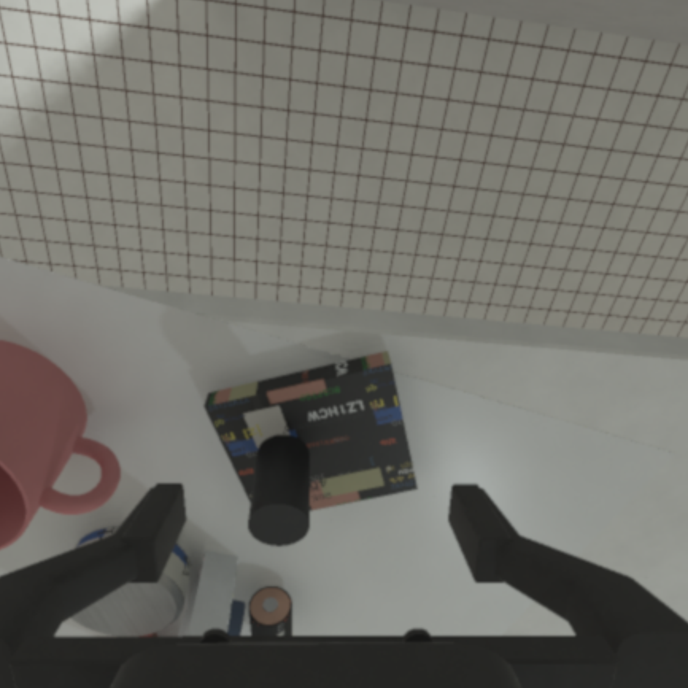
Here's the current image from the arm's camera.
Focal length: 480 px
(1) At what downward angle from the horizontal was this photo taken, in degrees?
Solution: 62
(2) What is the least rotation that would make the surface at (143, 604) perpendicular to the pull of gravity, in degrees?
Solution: 0
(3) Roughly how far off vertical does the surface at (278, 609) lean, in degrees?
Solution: 3
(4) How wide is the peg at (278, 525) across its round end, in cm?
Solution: 3.1
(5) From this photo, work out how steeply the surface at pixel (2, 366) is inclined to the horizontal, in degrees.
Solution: 89
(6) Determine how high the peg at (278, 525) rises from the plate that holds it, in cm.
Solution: 5.3
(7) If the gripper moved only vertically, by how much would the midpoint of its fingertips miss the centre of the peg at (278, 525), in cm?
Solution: 8.4
